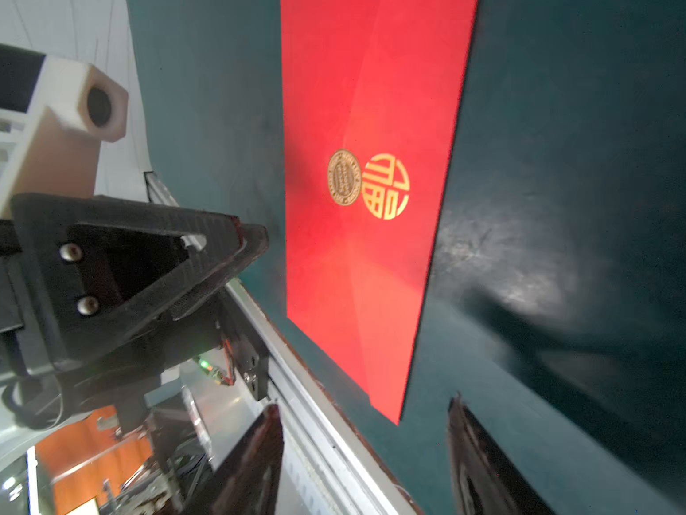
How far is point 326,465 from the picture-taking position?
23.2 cm

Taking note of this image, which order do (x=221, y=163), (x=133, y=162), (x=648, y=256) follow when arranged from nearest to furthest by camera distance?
(x=648, y=256)
(x=221, y=163)
(x=133, y=162)

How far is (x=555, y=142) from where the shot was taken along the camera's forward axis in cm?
7.7

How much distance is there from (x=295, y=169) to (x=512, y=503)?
16.0 cm

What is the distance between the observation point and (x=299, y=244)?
0.19m

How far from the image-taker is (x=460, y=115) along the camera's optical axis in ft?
0.31

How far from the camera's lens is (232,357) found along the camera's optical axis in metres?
0.32

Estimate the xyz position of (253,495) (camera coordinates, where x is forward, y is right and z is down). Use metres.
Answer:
(0.085, -0.024, 0.061)

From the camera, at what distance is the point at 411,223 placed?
0.12 meters

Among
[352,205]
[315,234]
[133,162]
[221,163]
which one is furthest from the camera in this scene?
[133,162]

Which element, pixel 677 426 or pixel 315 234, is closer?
pixel 677 426

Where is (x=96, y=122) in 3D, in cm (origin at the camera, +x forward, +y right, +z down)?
(14.3, -11.4, -5.8)

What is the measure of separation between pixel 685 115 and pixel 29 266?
18.7 cm

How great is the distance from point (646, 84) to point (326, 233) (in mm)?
131

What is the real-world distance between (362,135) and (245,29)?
117mm

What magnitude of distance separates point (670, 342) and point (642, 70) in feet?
0.20

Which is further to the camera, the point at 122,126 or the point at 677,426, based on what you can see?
the point at 122,126

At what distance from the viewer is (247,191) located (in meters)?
0.23

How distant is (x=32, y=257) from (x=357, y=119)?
126 millimetres

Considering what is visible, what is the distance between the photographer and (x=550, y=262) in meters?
0.09

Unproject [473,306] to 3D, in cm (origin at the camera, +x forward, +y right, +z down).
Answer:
(10.8, 4.8, 1.7)

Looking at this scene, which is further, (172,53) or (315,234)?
(172,53)

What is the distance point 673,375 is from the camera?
70 millimetres
